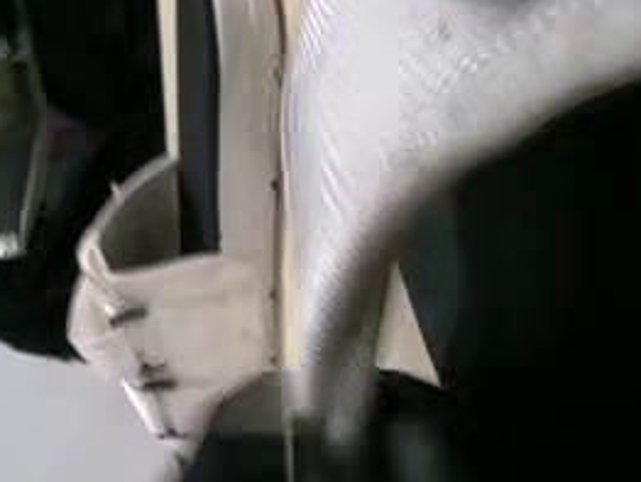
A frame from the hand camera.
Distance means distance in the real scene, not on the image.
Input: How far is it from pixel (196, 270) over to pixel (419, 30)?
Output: 340 millimetres
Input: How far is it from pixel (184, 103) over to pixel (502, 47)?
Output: 360 millimetres
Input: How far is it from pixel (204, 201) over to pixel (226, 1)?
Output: 83 millimetres
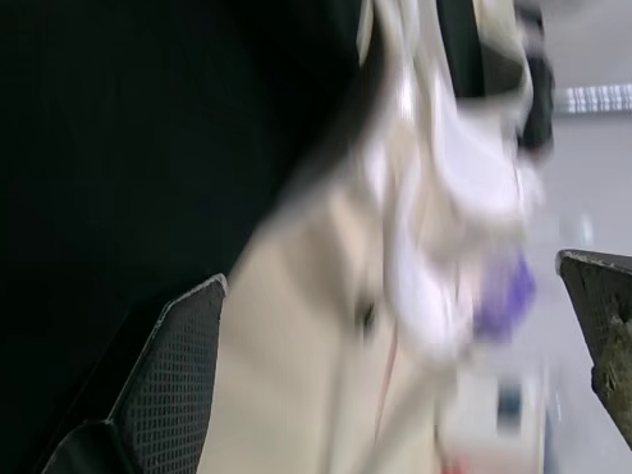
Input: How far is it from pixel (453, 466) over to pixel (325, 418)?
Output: 258 millimetres
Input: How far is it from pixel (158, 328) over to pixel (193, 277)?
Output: 44 millimetres
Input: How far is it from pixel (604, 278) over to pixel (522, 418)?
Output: 396 millimetres
